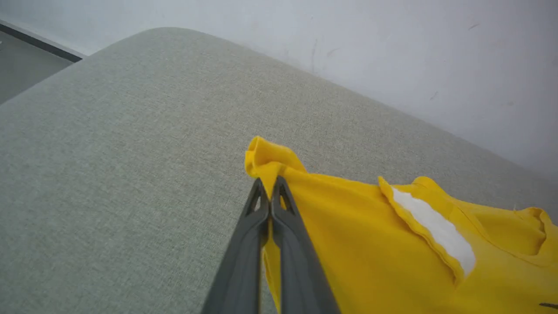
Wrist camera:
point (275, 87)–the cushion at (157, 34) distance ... 23.4 centimeters
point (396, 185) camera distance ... 22.9 centimeters
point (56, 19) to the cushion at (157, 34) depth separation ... 32.0 centimeters
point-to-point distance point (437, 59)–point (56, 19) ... 112.0 centimeters
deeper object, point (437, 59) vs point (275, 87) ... point (437, 59)
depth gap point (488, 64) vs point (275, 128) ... 11.6 centimeters
